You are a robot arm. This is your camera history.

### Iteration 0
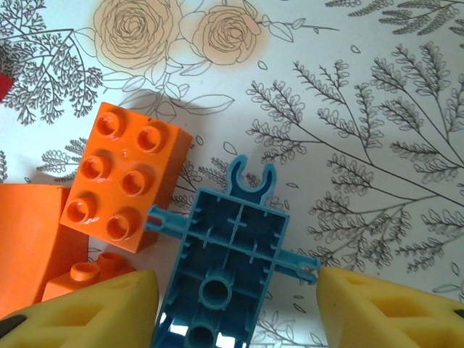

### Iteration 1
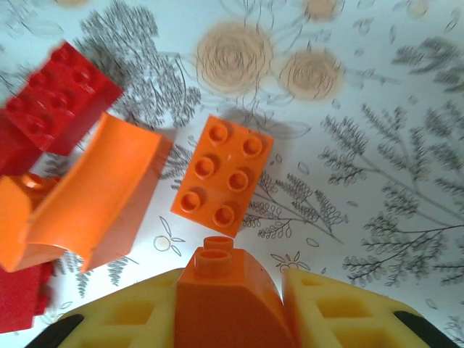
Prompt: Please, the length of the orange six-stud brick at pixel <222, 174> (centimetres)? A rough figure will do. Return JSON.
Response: {"value_cm": 5}

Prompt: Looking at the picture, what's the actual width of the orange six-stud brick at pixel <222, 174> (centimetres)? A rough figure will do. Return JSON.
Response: {"value_cm": 3}

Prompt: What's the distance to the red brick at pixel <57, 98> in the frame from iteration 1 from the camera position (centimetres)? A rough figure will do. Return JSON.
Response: {"value_cm": 14}

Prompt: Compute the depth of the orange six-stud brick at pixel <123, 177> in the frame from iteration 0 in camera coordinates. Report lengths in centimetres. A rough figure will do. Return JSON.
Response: {"value_cm": 10}

